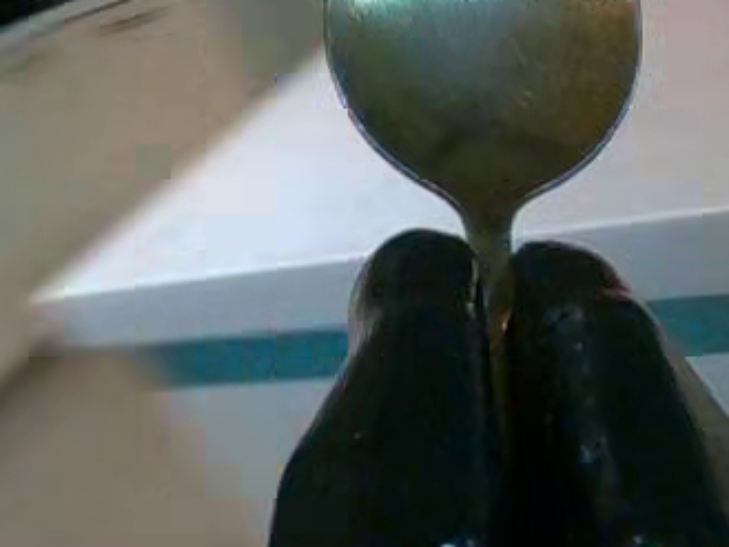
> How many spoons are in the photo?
There is one spoon.
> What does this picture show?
Two dark gripper fingers hold a metal spoon upright in front of a white surface with a teal stripe below its edge.
> If you measured from the camera, would point 470,260 or point 240,335 be closer? Reply in plain English.
Point 470,260 is nearer the lens.
